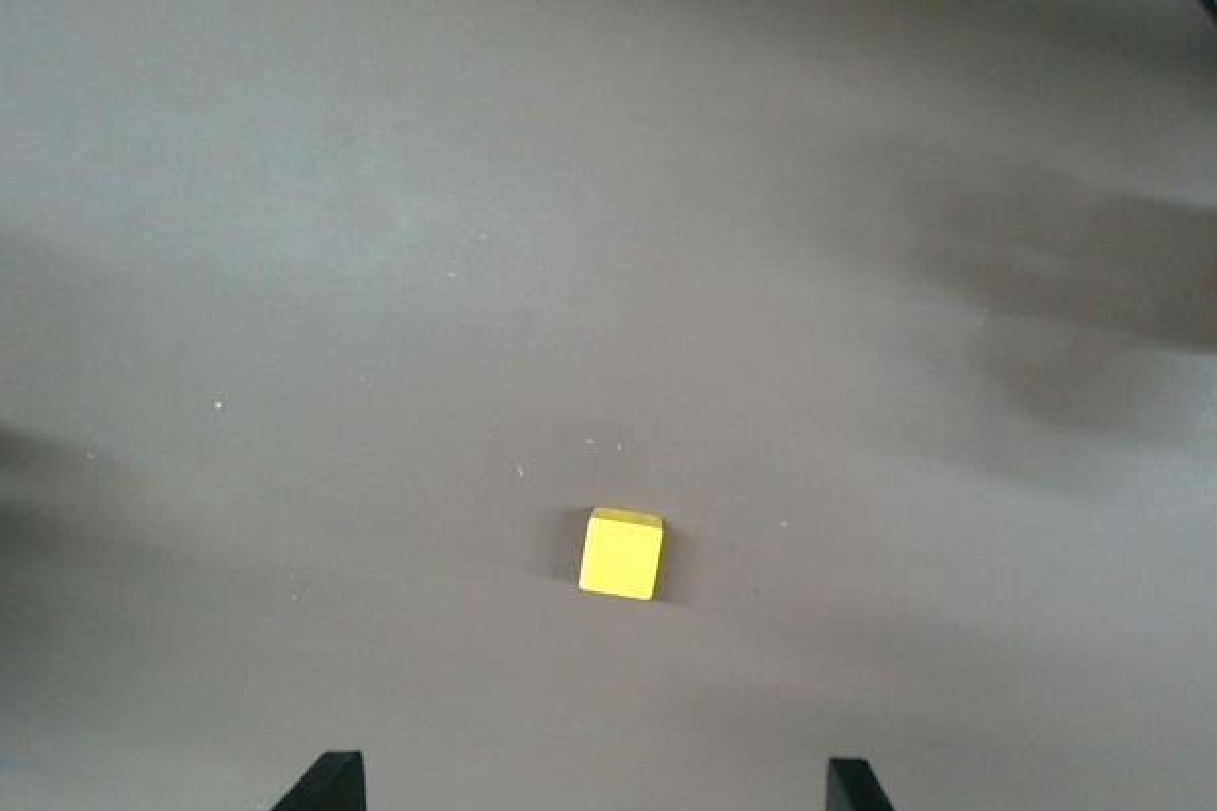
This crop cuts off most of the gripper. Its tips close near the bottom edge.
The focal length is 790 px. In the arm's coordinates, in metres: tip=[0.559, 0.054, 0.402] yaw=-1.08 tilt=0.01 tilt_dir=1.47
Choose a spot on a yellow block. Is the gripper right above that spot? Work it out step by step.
Yellow block: pixel (624, 539)
Spot straight below the gripper: (639, 518)
Error right in the image ≈ -0.009 m
Error up in the image ≈ -0.011 m
Image right, in the arm's axes = (cos(yaw), sin(yaw)) = (cos(-1.08), sin(-1.08)) = (0.471, -0.882)
Image up, in the arm's axes = (-sin(yaw), cos(yaw)) = (0.882, 0.471)
Move = error right · image right + error up · image up = -0.009 · (0.471, -0.882) + (-0.011) · (0.882, 0.471) = (-0.014, 0.003) m
Goal = tip + move = (0.559, 0.054) + (-0.014, 0.003) = (0.545, 0.057) m
Length of the move = √((-0.014)² + 0.003²) = 0.014 m
Lined up (within 0.02 m)? 0.014 < 0.02, so yes
